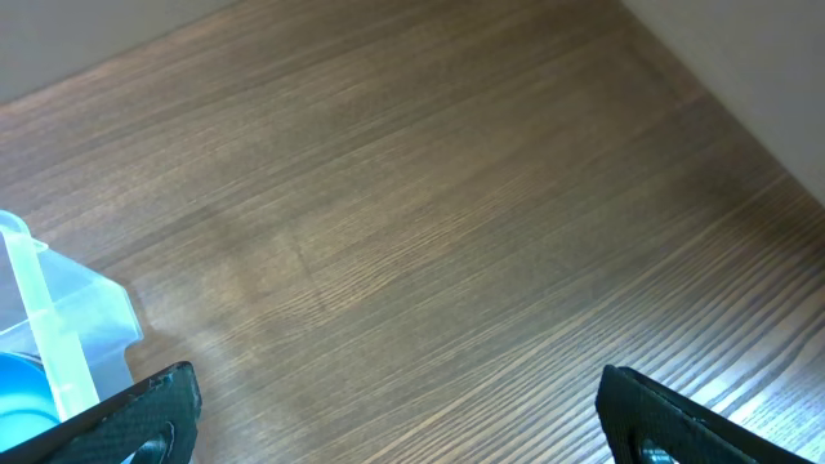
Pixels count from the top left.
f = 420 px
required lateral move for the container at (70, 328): left
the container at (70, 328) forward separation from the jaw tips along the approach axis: 13.9 centimeters
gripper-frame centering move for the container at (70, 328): 21.4 centimeters to the left, then 9.3 centimeters down
